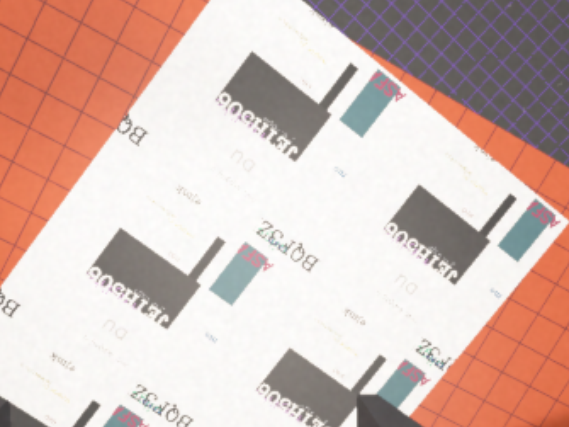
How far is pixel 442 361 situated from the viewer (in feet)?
0.932

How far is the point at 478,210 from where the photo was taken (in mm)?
271

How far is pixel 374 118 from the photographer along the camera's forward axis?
0.833ft

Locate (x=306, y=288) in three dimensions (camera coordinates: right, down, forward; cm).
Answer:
(1.0, 3.7, 26.5)

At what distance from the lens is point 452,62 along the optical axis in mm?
256

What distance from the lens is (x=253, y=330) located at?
0.868ft

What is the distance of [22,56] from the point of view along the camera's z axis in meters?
0.223

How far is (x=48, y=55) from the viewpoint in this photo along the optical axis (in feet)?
0.737

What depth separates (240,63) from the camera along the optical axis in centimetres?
23.9

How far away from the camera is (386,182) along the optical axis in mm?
261
